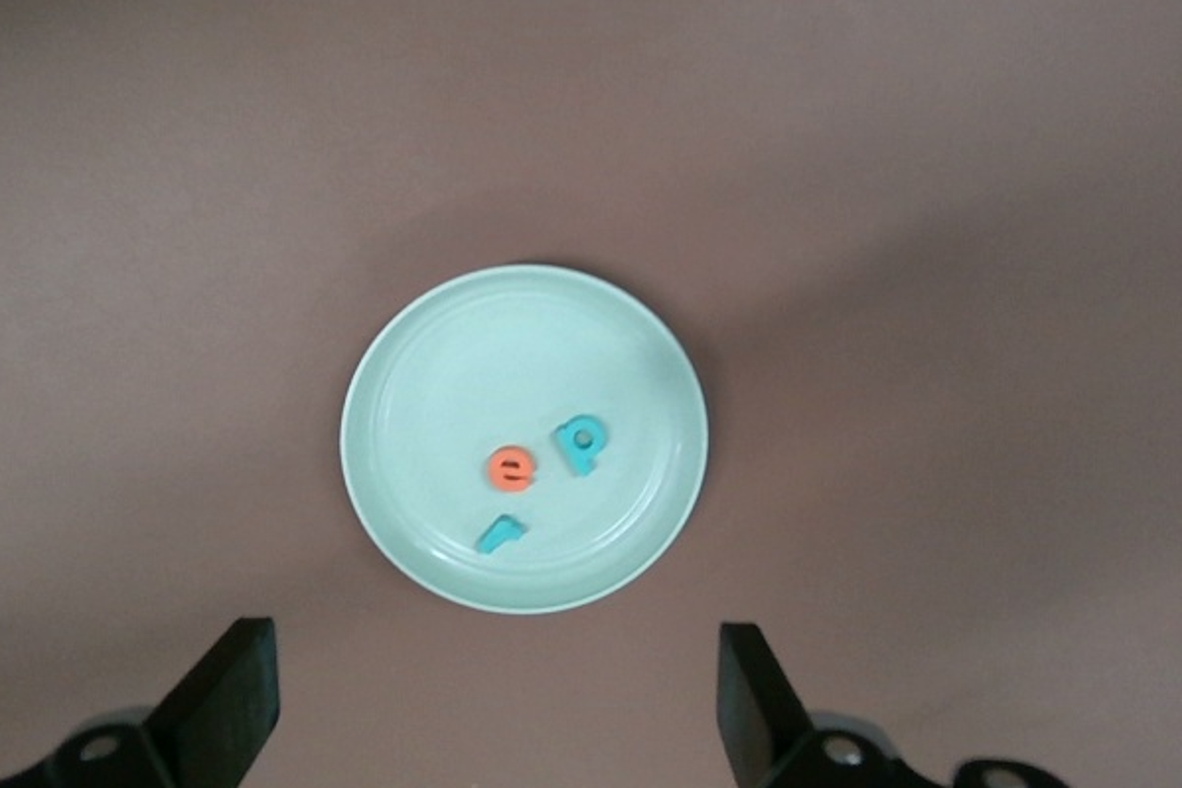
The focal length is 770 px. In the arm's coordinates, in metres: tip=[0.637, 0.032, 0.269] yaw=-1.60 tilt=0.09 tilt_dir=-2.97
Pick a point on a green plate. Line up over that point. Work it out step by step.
Green plate: pixel (504, 354)
Going straight down, the gripper lands at: (522, 374)
Offset right in the image ≈ -0.010 m
Offset up in the image ≈ 0.012 m
Image right, in the arm's axes = (cos(yaw), sin(yaw)) = (cos(-1.60), sin(-1.60)) = (-0.029, -1.000)
Image up, in the arm's axes = (-sin(yaw), cos(yaw)) = (1.000, -0.029)
Move = offset right · image right + offset up · image up = -0.010 · (-0.029, -1.000) + 0.012 · (1.000, -0.029) = (0.012, 0.010) m
Goal = tip + move = (0.637, 0.032) + (0.012, 0.010) = (0.649, 0.042) m
Length of the move = √(0.012² + 0.010²) = 0.016 m
Lined up already (within 0.02 m)? 0.016 < 0.02, so yes
